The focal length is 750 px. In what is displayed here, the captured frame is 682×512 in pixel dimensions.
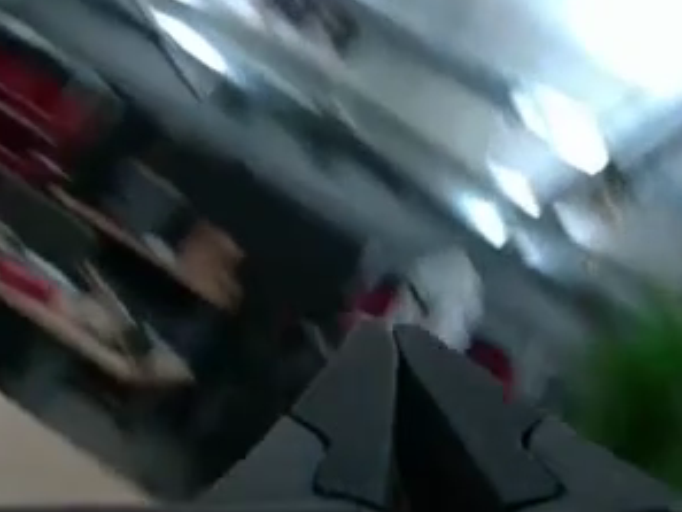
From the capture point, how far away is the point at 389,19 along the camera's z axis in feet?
13.739

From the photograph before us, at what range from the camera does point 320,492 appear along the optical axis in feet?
0.200

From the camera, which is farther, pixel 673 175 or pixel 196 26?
pixel 196 26

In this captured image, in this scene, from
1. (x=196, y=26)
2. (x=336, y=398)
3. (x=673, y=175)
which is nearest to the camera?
(x=336, y=398)

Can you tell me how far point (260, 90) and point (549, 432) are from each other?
5.196 metres

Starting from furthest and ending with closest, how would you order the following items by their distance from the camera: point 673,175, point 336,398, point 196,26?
point 196,26 → point 673,175 → point 336,398

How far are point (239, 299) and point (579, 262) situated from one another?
2.243m

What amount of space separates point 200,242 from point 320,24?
5.401 feet

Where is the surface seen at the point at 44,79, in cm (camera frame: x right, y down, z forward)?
(-206.2, -123.1, 508.9)

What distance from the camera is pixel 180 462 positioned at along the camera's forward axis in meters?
4.454

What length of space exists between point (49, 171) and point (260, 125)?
4.841 ft

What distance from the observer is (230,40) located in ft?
15.853

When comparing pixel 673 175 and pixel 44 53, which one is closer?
pixel 673 175

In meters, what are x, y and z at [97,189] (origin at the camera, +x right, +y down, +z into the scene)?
(-1.659, -0.455, 5.020)

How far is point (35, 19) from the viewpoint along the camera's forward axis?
5105 millimetres

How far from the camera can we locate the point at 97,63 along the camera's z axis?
16.776 ft

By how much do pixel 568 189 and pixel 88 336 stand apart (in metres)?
3.300

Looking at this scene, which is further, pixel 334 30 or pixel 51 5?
pixel 51 5

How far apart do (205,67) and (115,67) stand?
622mm

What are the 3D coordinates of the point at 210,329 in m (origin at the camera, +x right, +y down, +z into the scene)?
(-0.862, 0.480, 4.892)

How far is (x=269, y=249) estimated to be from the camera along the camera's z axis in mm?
5045

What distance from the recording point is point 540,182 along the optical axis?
4.606 meters

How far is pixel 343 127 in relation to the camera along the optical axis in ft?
16.425
